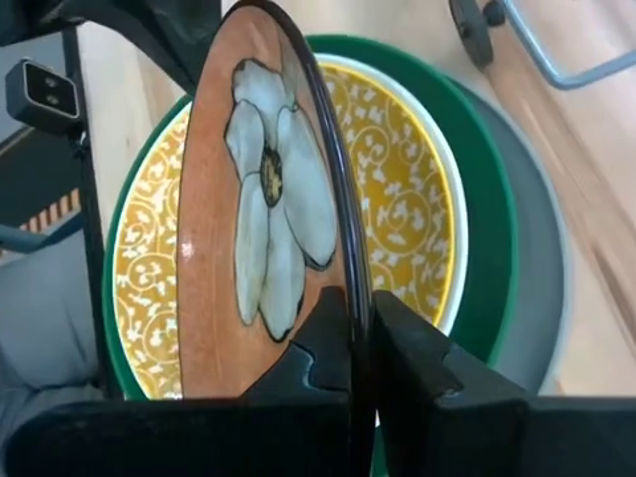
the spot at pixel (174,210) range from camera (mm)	287
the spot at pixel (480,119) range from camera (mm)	194
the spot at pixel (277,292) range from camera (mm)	144
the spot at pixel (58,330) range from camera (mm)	574
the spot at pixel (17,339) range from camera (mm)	583
